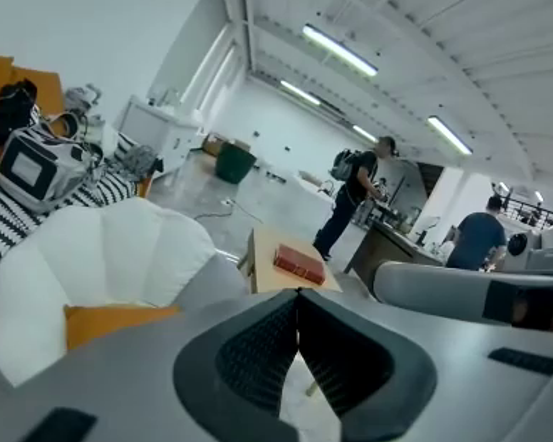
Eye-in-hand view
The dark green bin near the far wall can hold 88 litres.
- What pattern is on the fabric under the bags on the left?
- It has black and white stripes.
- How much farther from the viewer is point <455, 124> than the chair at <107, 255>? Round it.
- Just about 2.1m.
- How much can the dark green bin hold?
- The dark green bin can hold 88 litres.
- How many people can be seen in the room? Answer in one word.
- Two
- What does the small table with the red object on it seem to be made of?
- Light-coloured wood
